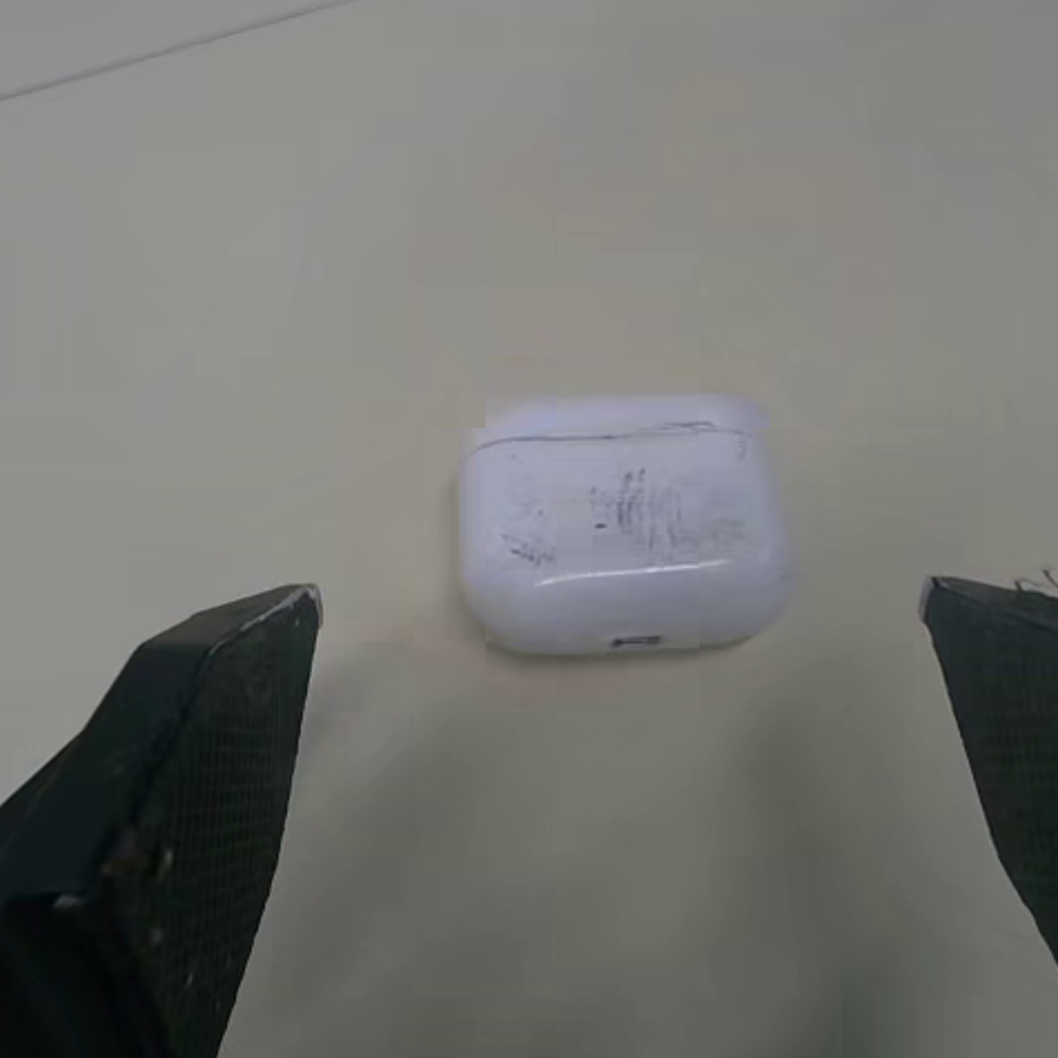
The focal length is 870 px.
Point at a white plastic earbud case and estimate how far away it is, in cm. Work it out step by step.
Pixel: (618, 517)
Endpoints: (459, 532), (782, 515)
Size in the image = √((782 - 459)² + (532 - 515)²) = 323 px
Actual size ≈ 4.5 cm
Depth = focal length × actual size / size in the image = 870 × 4.5 / 323 = 12.1 cm
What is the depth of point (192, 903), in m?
0.064
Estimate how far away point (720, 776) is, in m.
0.120
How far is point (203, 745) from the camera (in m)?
0.067
